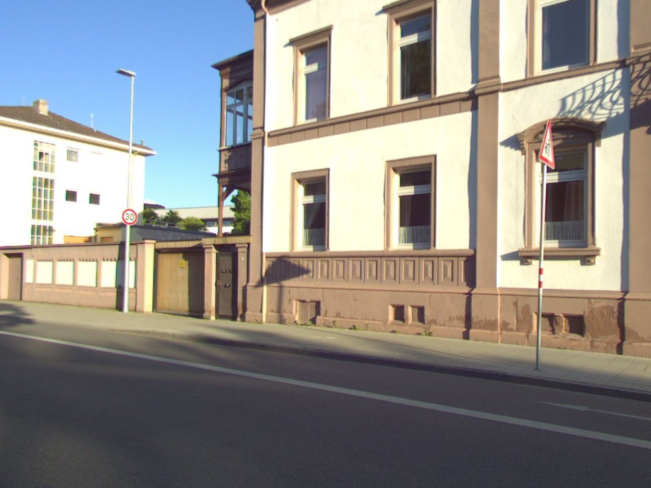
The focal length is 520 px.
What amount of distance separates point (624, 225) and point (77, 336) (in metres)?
12.4

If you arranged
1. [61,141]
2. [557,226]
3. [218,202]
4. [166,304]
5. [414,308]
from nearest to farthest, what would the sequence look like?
[557,226] < [414,308] < [218,202] < [166,304] < [61,141]

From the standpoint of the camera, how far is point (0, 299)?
26.9 metres

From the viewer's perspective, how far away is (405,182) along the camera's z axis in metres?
13.2

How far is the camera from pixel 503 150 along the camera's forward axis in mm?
10980

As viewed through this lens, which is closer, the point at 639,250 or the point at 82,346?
the point at 639,250

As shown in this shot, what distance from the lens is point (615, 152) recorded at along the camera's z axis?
965cm

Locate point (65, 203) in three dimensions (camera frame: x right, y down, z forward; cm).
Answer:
(-1770, -265, 3650)

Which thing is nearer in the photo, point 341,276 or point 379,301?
point 379,301

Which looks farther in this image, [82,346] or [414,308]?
[414,308]

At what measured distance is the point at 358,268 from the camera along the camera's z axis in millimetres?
13260

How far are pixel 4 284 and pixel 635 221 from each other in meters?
28.3

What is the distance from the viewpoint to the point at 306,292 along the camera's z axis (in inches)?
557

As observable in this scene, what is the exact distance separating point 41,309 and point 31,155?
16.8m

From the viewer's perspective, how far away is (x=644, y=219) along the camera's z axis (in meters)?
9.22

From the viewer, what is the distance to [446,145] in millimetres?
11883

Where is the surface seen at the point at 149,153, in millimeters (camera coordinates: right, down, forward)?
(-13393, -6687, 40632)

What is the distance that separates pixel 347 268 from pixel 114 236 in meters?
27.0

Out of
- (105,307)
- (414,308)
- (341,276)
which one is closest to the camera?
(414,308)

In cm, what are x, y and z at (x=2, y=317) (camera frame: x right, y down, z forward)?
(-1145, 257, 1905)

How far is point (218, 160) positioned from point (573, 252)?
38.2 feet

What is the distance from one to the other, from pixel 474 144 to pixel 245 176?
7882 millimetres

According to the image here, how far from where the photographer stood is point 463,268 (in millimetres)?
11502
